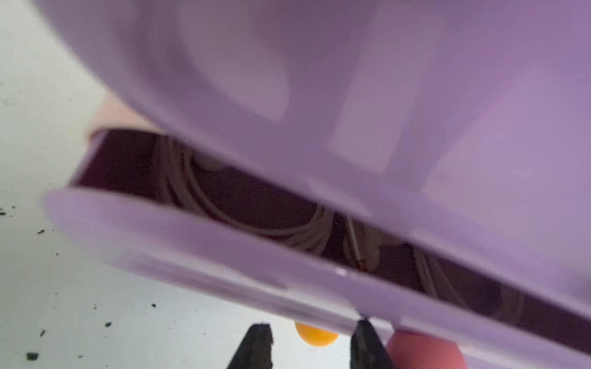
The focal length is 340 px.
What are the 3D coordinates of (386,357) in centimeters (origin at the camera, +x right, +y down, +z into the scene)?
(2.1, 3.7, 8.1)

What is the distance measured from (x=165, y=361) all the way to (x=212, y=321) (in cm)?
2.6

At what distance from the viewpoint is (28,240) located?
0.540 feet

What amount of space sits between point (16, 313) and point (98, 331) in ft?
0.11

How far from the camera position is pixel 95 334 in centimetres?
16.6

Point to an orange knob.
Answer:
(315, 334)

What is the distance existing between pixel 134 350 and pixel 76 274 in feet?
0.14

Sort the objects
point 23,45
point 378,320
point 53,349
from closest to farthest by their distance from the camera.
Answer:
1. point 378,320
2. point 53,349
3. point 23,45

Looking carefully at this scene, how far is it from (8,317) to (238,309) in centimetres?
9.9

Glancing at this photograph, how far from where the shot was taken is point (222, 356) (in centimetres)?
18.5

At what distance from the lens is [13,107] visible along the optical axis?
17.4 centimetres

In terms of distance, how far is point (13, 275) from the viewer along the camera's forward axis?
0.523ft

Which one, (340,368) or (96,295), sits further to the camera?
(340,368)

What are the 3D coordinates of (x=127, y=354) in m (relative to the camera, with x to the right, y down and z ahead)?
(-0.077, 0.073, 0.170)

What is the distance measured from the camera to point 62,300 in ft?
0.54

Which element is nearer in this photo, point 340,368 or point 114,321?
point 114,321

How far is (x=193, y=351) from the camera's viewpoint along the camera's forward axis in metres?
0.18

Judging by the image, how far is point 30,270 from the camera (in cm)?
16.2
